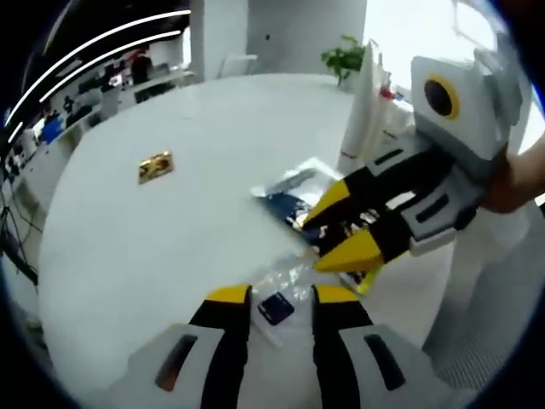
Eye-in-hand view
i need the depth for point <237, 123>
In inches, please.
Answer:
Roughly 13.9 inches
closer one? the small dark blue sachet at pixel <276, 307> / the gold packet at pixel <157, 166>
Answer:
The small dark blue sachet
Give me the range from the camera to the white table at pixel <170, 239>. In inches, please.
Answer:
Roughly 6.3 inches
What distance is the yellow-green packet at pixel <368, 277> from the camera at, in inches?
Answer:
Roughly 5.6 inches
